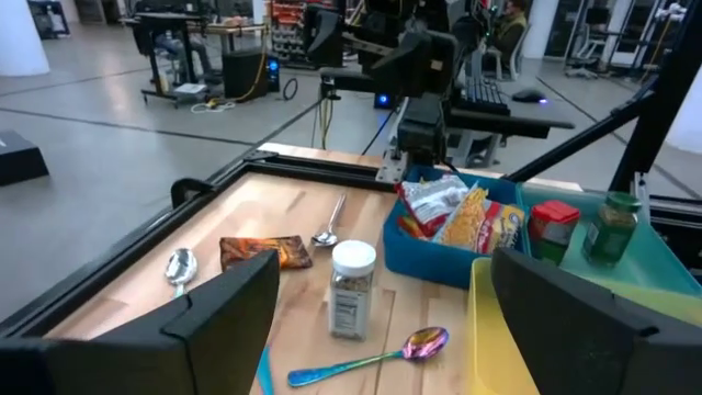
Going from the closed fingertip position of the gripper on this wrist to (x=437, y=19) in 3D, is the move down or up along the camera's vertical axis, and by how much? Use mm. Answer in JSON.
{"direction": "up", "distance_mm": 270}

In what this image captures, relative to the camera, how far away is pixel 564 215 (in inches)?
19.88

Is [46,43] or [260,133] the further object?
[46,43]

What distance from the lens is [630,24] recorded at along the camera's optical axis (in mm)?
5077

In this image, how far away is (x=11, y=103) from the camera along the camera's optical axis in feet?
13.465

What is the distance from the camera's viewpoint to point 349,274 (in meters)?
0.347

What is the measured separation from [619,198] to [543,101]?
0.849 m

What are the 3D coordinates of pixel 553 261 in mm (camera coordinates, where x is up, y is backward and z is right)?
(-79, -459, 259)

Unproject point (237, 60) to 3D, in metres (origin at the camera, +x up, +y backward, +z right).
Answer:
(1.793, -4.530, -1.496)

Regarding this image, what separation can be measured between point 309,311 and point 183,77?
5219 millimetres

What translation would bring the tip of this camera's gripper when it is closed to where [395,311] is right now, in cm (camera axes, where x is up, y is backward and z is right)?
(-11.7, -33.0, 4.1)

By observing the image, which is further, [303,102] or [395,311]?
[303,102]

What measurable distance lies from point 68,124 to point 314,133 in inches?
100.59

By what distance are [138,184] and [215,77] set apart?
2801mm

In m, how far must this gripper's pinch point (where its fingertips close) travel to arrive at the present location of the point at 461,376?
0.319

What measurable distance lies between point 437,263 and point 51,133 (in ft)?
14.131

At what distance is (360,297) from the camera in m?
0.363

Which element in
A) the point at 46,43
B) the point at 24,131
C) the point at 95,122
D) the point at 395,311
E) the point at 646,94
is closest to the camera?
the point at 395,311

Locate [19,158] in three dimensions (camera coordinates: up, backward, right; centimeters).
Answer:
(30.2, -251.2, -239.4)

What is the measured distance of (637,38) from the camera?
5.117 meters

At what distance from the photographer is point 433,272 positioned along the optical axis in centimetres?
48.0

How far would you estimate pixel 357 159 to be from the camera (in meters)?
0.850

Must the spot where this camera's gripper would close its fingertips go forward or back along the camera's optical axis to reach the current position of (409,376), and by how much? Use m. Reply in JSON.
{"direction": "forward", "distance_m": 0.251}

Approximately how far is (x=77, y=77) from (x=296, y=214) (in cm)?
628.2

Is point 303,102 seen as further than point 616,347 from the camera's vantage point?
Yes

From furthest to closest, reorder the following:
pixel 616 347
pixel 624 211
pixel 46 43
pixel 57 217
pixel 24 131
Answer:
pixel 46 43 > pixel 24 131 > pixel 57 217 > pixel 624 211 > pixel 616 347

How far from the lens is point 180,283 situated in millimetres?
455
